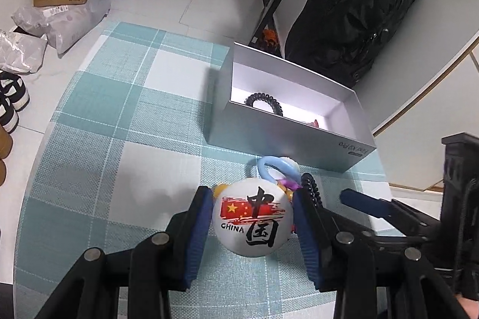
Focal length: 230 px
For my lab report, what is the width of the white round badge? 42 millimetres
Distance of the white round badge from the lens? 114 millimetres
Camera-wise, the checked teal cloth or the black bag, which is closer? the checked teal cloth
